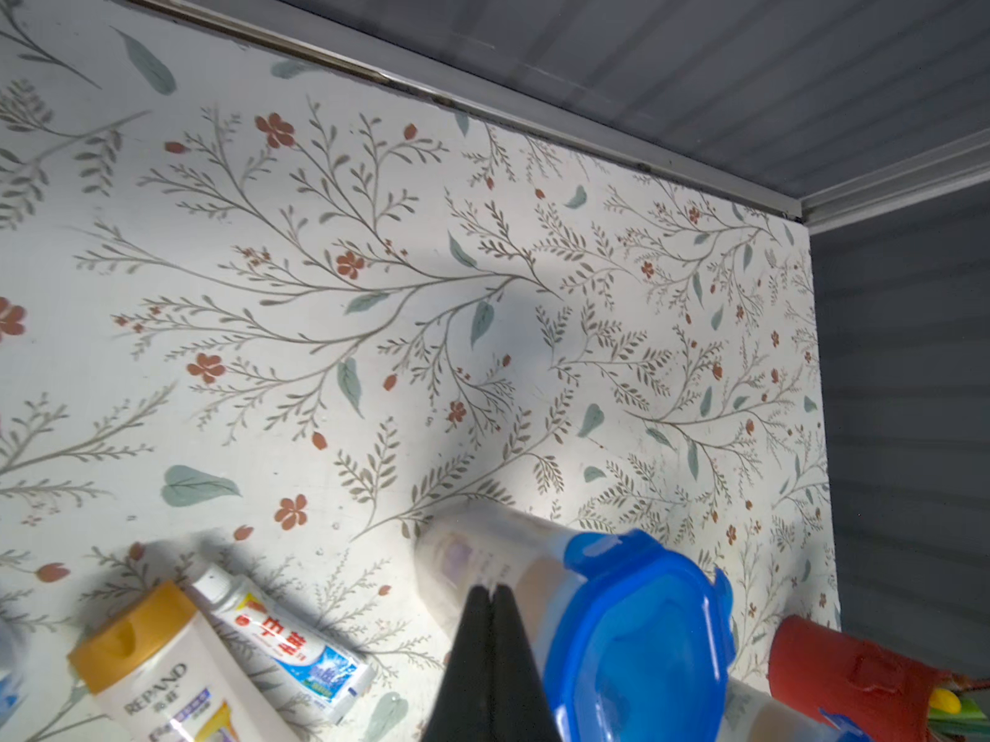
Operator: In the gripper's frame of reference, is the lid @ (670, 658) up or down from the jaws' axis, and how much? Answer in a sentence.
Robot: For the arm to point straight at the lid @ (670, 658), its up/down shift in the gripper's own frame is 0.069 meters down.
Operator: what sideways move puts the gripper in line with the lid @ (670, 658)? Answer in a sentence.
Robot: Compared with the fingertips, the lid @ (670, 658) sits off to the side by 0.068 meters right.
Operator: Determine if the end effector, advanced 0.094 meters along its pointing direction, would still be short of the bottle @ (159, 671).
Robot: no
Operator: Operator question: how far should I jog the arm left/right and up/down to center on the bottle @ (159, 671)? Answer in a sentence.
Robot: For the TCP to aim directly at the bottle @ (159, 671), the required in-plane correction is 0.135 meters left and 0.094 meters down.
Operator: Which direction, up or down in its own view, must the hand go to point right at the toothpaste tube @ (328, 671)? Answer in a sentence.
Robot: To face the toothpaste tube head-on, the arm should shift in its camera frame down.
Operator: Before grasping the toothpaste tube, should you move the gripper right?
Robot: no
